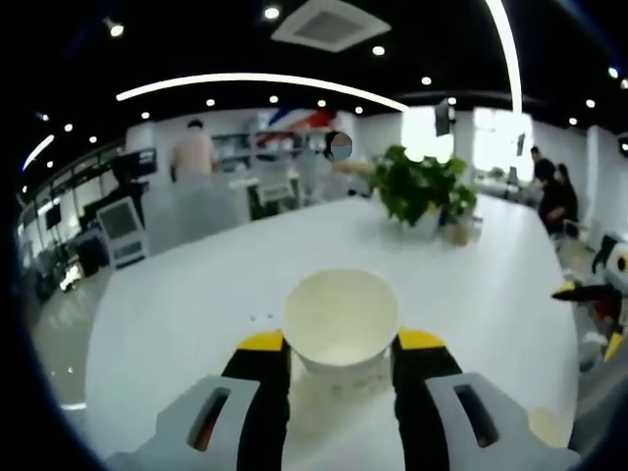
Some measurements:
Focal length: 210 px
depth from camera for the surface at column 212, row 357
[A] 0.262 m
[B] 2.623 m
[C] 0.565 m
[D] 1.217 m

A

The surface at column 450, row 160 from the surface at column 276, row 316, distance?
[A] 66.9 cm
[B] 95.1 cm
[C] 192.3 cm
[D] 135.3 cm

A

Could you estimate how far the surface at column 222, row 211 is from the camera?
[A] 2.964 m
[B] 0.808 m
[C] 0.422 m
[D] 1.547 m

B

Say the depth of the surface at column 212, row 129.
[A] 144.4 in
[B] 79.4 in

A

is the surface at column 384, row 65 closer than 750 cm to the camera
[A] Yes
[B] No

A

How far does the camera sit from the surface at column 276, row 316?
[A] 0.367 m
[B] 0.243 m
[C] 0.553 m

A

